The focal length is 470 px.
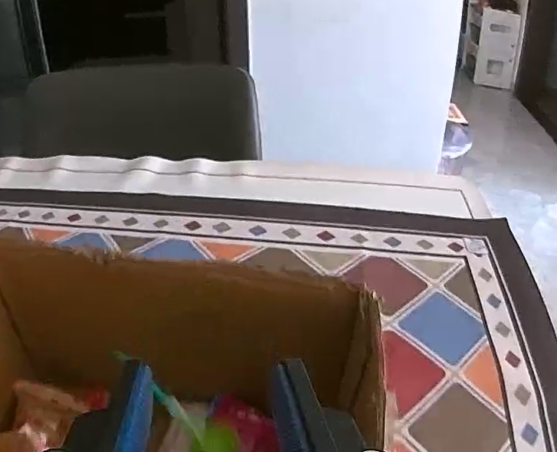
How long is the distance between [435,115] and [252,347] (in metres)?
1.271

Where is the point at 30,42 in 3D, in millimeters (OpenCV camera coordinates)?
(-829, -649, 1374)

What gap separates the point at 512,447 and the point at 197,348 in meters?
0.252

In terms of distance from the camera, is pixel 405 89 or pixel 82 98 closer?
pixel 82 98

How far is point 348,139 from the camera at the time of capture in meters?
1.435

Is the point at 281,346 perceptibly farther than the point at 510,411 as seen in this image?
No

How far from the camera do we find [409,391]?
34.7 cm

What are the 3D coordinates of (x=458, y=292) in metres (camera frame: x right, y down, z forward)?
(0.179, 0.063, 0.441)

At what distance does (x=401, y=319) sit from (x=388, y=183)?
0.771 ft

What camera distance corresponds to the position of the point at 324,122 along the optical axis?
1.405 m

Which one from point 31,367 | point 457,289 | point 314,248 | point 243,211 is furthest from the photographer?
point 243,211

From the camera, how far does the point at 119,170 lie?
611 mm

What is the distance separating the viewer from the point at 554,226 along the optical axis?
1837 mm

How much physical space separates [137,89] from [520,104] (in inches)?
123.09

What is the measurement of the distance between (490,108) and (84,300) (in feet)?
10.270

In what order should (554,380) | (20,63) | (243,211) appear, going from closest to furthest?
(554,380), (243,211), (20,63)

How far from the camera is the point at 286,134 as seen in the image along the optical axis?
1437 millimetres

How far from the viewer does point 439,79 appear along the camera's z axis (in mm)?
1294

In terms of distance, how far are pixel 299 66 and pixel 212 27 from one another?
33.2 centimetres

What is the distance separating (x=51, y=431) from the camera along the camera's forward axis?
0.844ft

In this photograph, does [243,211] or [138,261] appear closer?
[138,261]

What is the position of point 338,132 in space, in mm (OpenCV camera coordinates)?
(186, -284, 1422)

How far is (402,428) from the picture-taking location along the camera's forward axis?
32.1cm
